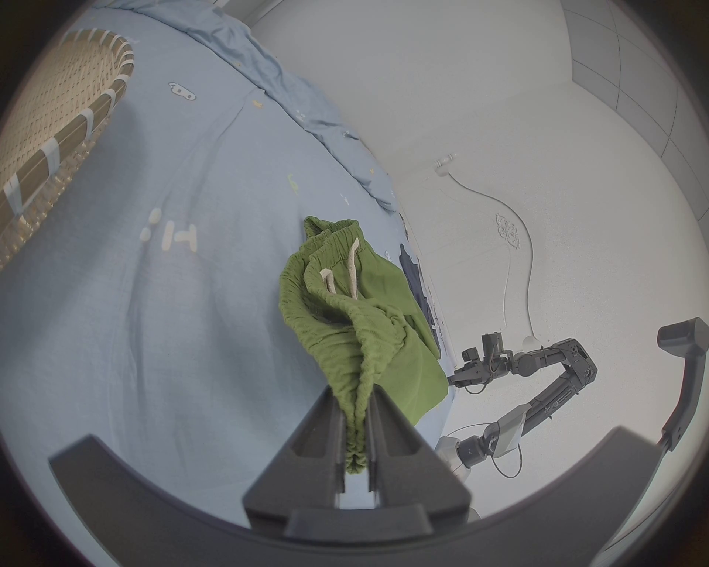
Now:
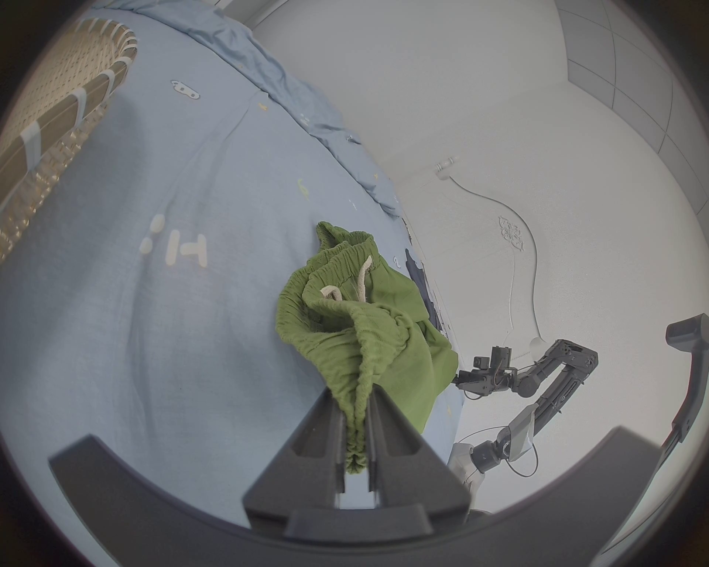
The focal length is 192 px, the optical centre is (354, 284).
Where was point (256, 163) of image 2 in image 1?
[247, 160]
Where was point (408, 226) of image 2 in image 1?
[405, 222]
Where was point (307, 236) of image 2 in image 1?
[294, 229]
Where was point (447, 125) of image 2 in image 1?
[448, 122]
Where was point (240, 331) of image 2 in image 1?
[223, 309]
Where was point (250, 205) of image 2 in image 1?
[239, 199]
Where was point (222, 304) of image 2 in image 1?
[209, 285]
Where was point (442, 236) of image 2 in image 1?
[439, 233]
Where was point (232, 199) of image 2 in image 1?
[222, 193]
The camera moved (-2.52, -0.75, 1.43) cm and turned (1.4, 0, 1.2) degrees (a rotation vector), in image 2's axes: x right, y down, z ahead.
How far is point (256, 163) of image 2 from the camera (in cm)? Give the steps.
In image 1: (247, 160)
Lens distortion: too large to triangulate
Depth ~ 20.7 cm
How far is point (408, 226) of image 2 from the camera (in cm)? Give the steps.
In image 1: (405, 222)
Lens distortion: small
Without the rotation = (405, 222) rotated by (-1.4, 0, -1.2) degrees = (403, 226)
Disparity in x = 403 - 408 = -5 px, too small to triangulate
Depth ~ 123.2 cm
